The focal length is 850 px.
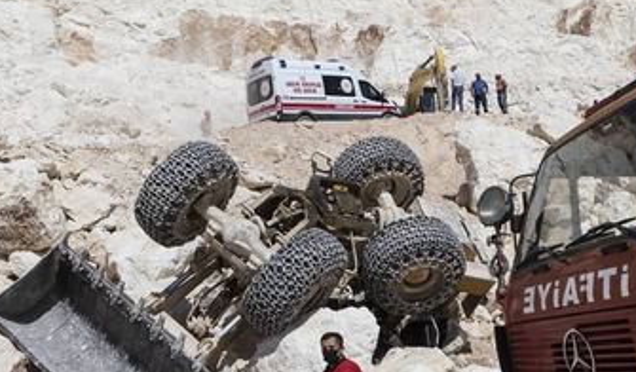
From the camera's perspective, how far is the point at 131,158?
14135 mm

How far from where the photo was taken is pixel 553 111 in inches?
1087

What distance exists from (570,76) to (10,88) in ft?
61.8

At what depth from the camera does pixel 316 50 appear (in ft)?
97.6

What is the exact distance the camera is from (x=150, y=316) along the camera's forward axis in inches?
266

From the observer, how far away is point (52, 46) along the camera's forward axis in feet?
82.0

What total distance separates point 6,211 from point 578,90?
24.4 metres

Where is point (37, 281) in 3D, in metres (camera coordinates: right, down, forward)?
(-2.26, 0.78, 7.02)

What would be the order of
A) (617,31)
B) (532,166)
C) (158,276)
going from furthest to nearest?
(617,31)
(532,166)
(158,276)

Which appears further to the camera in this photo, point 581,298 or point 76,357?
point 76,357

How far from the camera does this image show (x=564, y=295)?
3.65 metres

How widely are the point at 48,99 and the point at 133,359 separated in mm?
15197

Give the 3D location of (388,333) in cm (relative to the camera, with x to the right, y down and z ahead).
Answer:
(64, 133, 761)

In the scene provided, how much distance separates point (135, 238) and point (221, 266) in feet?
5.61

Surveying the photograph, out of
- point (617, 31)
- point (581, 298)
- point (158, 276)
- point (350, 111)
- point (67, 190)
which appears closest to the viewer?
point (581, 298)

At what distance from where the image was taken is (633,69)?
1285 inches

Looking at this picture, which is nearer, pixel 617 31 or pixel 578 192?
pixel 578 192

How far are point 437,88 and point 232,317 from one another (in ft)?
51.8

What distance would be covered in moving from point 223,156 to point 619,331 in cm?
496

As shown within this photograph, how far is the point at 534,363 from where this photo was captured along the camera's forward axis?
399cm

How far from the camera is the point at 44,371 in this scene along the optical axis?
634cm

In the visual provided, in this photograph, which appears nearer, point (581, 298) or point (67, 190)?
point (581, 298)

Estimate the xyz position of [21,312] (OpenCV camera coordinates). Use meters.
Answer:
(-2.33, 1.00, 6.87)
